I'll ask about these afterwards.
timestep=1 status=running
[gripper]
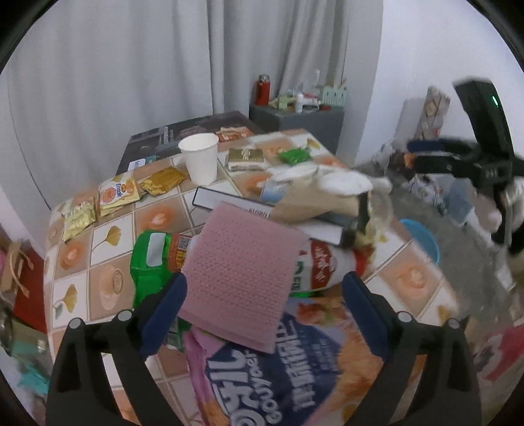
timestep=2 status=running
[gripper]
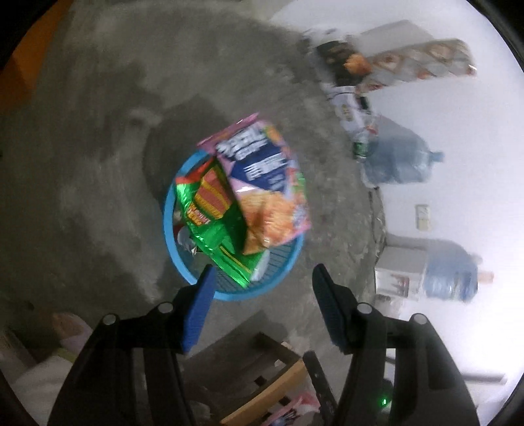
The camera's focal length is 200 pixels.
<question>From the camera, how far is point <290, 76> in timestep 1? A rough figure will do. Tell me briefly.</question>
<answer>Depth: 1094 mm.</answer>
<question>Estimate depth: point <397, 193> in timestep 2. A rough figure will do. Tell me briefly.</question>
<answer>1075 mm.</answer>
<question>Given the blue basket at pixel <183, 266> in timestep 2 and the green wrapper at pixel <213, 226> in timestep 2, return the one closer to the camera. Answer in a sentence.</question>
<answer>The blue basket is closest.</answer>
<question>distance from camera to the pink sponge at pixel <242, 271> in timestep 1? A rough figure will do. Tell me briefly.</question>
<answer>Maybe 150 mm.</answer>
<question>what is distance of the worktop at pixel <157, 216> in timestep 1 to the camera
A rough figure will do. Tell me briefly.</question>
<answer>318 mm, roughly.</answer>
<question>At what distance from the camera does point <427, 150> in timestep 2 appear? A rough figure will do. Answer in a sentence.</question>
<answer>The depth is 712 mm.</answer>
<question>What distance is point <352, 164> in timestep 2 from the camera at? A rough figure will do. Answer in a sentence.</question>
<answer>Its depth is about 928 mm.</answer>
